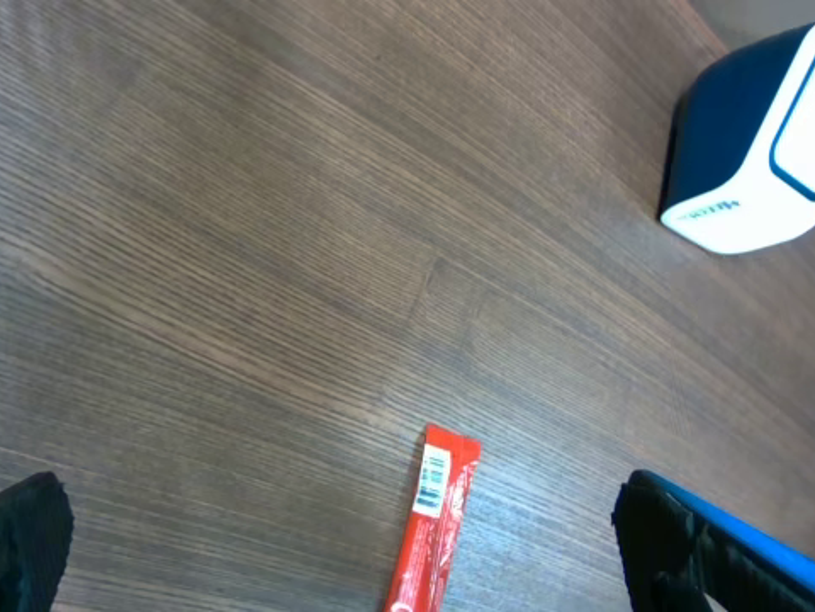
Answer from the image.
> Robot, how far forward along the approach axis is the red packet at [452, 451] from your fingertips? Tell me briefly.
152 millimeters from the fingertips.
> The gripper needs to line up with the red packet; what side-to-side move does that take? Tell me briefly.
For the red packet: 55 millimeters right.
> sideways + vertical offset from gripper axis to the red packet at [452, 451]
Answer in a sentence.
Go 55 millimeters right and 119 millimeters down.
